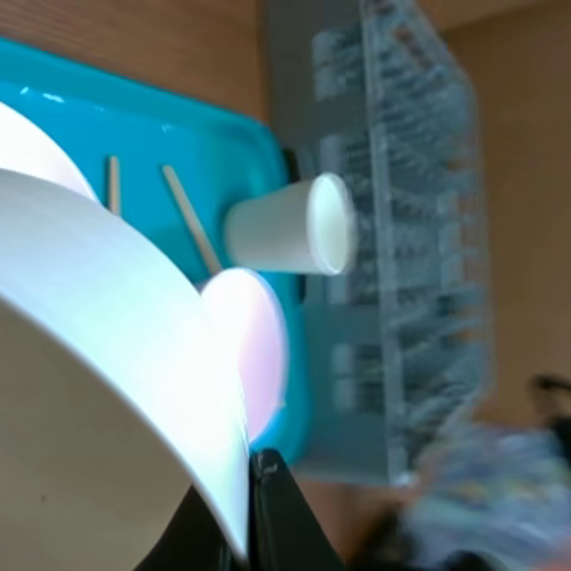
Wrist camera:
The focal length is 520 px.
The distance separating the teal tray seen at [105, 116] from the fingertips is 27 cm.
